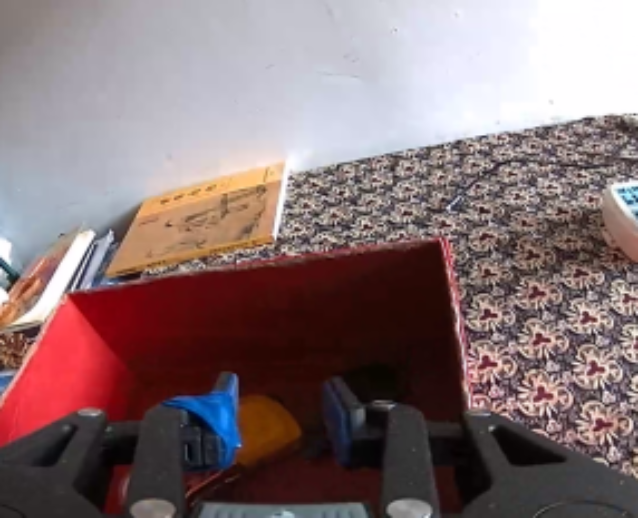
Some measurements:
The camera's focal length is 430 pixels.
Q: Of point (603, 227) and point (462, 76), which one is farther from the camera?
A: point (462, 76)
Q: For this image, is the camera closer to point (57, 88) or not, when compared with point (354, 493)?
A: nope
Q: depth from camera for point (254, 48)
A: 53.3 cm
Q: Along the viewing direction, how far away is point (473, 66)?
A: 52.9 cm
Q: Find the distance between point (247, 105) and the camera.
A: 58.5 cm
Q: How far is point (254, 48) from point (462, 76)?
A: 28.3 cm
